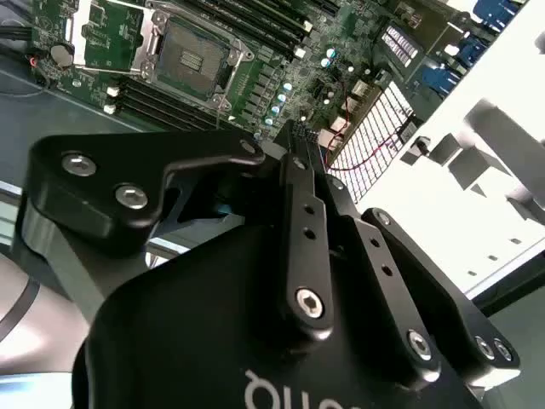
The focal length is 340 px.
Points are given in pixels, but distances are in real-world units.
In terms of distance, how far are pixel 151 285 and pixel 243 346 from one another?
21 millimetres

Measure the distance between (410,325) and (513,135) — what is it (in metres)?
0.322

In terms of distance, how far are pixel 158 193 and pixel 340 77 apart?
281 mm

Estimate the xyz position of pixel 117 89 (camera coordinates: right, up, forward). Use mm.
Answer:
(-149, 110, 326)

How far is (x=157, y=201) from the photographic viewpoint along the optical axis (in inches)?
3.04

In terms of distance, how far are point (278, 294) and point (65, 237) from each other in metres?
0.047

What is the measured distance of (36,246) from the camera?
0.079 meters

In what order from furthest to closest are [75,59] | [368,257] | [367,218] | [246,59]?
[246,59] > [75,59] > [367,218] > [368,257]

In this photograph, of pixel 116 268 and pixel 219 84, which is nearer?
pixel 116 268

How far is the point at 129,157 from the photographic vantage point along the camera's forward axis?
3.33 inches

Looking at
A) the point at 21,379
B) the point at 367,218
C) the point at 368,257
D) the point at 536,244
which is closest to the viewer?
the point at 368,257

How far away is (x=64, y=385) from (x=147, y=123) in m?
0.316

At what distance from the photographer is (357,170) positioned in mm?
260

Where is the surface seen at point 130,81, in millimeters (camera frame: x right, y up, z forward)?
(-139, 121, 333)

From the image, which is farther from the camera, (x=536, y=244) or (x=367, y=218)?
(x=536, y=244)

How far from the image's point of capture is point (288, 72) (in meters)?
0.322

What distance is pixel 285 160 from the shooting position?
0.409 ft

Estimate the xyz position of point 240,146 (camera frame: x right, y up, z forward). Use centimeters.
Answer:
(-1.0, 1.9, 11.4)

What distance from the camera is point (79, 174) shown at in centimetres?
7.3

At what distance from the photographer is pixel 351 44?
30.4 centimetres

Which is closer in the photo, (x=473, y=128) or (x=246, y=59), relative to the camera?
(x=246, y=59)

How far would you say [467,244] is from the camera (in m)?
0.478

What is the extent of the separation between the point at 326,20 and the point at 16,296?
0.451 m
